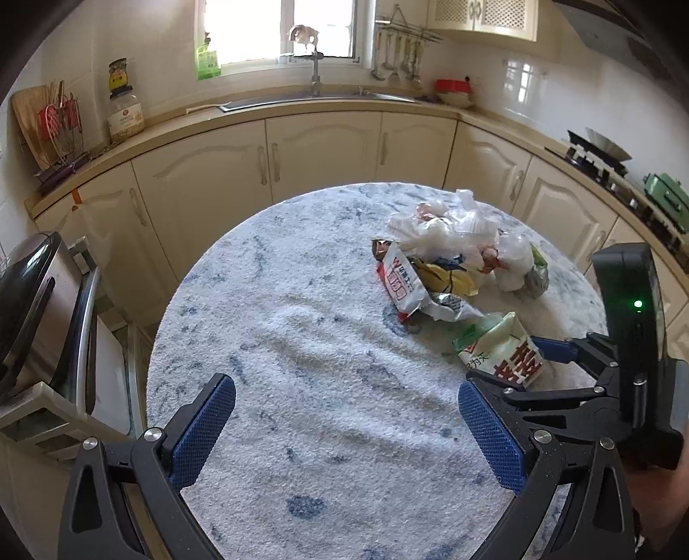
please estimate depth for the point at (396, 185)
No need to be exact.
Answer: Around 18 in
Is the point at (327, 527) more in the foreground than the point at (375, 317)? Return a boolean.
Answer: True
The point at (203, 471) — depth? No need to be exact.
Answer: Around 6 in
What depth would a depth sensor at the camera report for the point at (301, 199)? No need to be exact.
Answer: Around 16 in
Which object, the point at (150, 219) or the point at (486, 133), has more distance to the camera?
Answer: The point at (486, 133)
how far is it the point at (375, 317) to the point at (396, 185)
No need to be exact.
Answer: Around 12 in
